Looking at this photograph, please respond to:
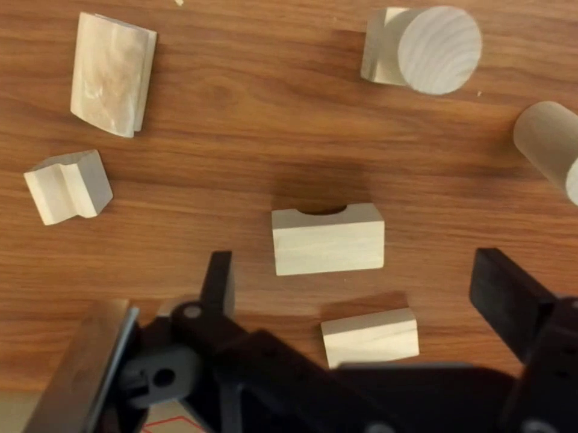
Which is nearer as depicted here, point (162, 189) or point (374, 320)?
point (162, 189)

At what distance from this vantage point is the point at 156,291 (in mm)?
291

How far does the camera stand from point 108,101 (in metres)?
0.219

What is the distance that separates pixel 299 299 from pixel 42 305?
0.172 metres

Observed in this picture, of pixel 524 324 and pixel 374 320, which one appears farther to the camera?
pixel 374 320

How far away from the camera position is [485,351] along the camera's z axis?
31.7cm

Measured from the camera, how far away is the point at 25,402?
31.7cm

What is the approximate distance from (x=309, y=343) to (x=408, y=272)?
0.281ft

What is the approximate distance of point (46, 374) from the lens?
31.5 centimetres

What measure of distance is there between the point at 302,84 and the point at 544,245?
0.185m

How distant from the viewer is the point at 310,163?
0.853 feet

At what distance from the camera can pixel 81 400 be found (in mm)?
82

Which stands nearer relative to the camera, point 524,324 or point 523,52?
point 524,324

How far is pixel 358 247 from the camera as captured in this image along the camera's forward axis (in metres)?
0.243

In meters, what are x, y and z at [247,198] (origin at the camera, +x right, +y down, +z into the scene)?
(-0.025, -0.011, 0.267)

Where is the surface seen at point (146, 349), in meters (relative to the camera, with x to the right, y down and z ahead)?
(-0.035, 0.033, 0.108)

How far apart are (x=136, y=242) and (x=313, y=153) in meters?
0.124
